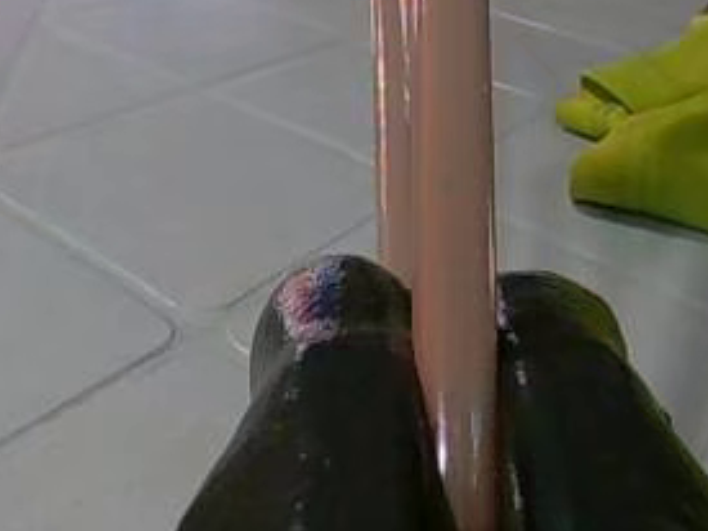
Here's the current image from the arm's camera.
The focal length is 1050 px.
(1) Estimate the true distance between the surface at 567,511 and the surface at 328,112. (Unit: cm)
Solution: 31.5
(2) Which one is less deep in the scene, the surface at 644,465 or the surface at 328,112?
Solution: surface at 644,465
(3) What's the range from the camera to the surface at 567,511? (Unit: cm)
Solution: 6.4
(4) Pick the farther one: the surface at 657,447 or the surface at 611,202.
Solution: surface at 611,202
(5) In this picture, how far from the camera is the surface at 621,498? (Unit: cm)
Solution: 6.4
(6) Quick one: depth of the surface at 433,308? (Unit: cm)
Solution: 8.1
(7) What is the direct line distance between the surface at 433,308 and the surface at 611,202? (Unit: cm)
Solution: 26.0
